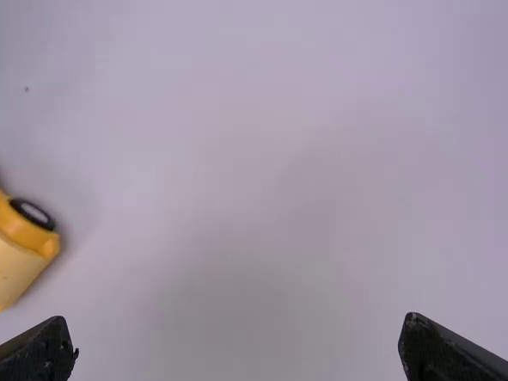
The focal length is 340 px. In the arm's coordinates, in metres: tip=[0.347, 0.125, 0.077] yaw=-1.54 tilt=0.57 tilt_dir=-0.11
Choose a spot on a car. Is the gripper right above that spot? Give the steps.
Car: pixel (8, 238)
Where the gripper would land: (220, 286)
Offset right in the picture ≈ -0.112 m
Offset up in the picture ≈ 0.030 m
Picture right, in the arm's axes = (cos(yaw), sin(yaw)) = (cos(-1.54), sin(-1.54)) = (0.031, -1.000)
Picture up, in the arm's axes = (-sin(yaw), cos(yaw)) = (1.000, 0.031)
Move = offset right × picture right + offset up × picture up = -0.112 × (0.031, -1.000) + 0.030 × (1.000, 0.031) = (0.027, 0.113) m
New position = tip + move = (0.347, 0.125) + (0.027, 0.113) = (0.374, 0.238) m
Distance to move = √(0.027² + 0.113²) = 0.116 m
Lined up (within 0.02 m)? 0.116 ≥ 0.02, so no
